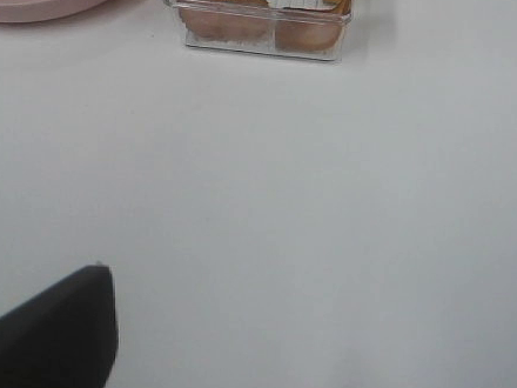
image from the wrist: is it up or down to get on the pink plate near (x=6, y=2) up
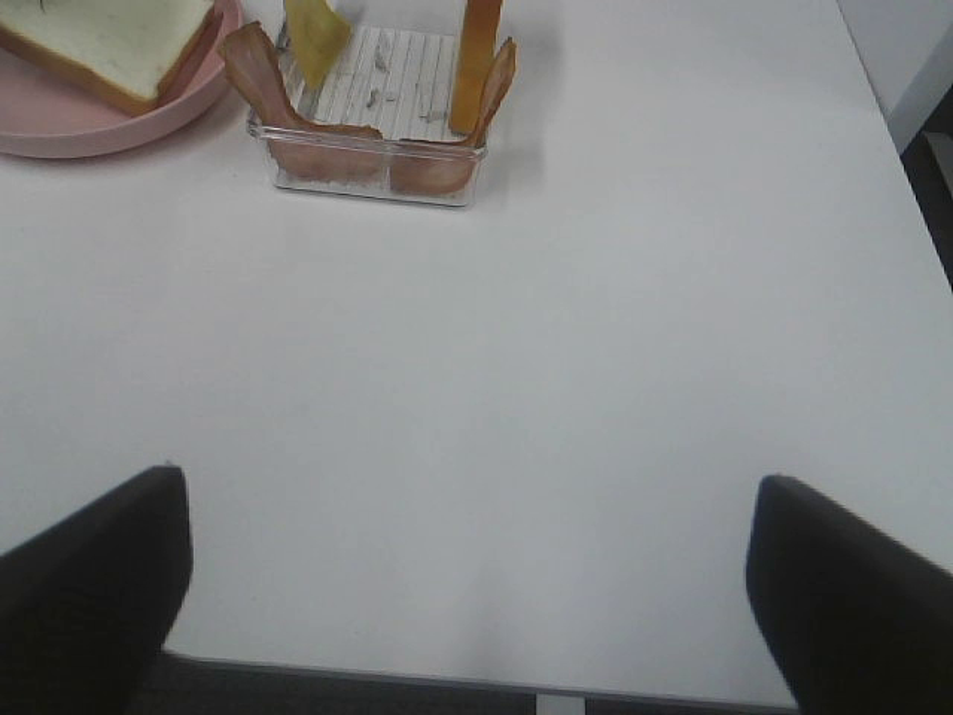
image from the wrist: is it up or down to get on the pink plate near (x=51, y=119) up
